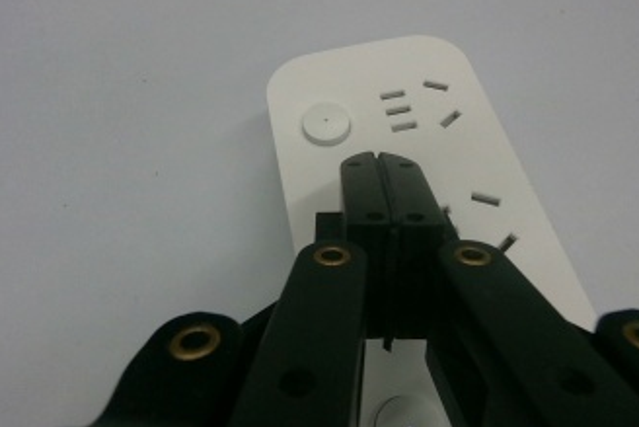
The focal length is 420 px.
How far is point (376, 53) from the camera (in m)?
0.141
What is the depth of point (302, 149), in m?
0.125
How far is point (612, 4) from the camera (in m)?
0.199
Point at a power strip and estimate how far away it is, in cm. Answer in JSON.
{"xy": [388, 96], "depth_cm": 13.3}
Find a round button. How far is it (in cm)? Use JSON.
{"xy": [324, 121], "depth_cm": 12.6}
